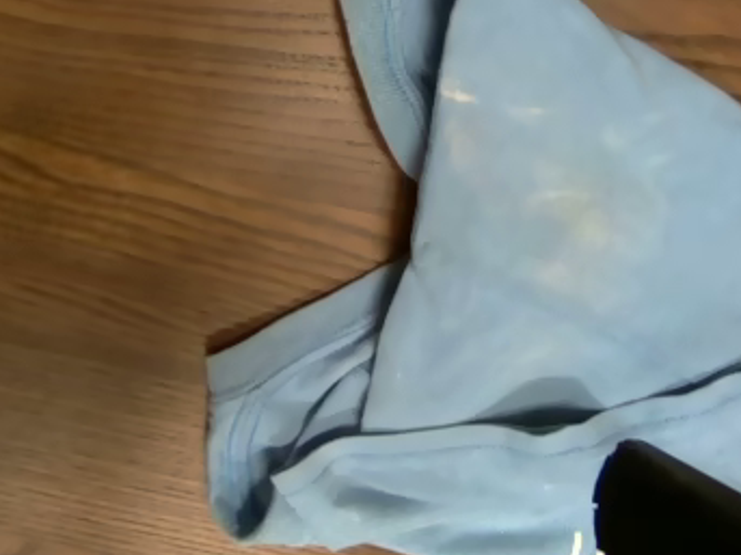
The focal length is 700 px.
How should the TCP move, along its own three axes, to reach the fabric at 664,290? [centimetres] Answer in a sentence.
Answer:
The gripper should go 14.9 centimeters to the right, 6.9 centimeters down and 15.4 centimeters forward.
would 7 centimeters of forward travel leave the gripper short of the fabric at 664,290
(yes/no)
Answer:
yes
